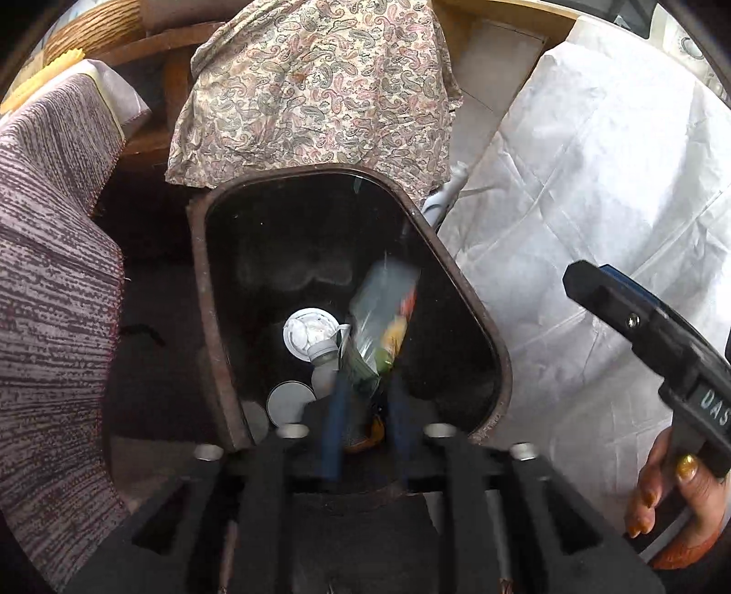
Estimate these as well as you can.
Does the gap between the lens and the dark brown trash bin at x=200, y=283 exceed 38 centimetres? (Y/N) N
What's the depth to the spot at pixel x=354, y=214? 32.7 centimetres
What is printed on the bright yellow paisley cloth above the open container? The paisley cloth is not bright yellow; it is cream with a pinkish and grey paisley pattern.
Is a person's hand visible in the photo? Yes, a hand is visible at the lower right.
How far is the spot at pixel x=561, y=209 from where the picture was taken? 27.0 centimetres
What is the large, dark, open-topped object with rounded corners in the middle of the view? A trash bin
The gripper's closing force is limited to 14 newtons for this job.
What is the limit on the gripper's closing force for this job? 14 newtons
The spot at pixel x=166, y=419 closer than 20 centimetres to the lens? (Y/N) N
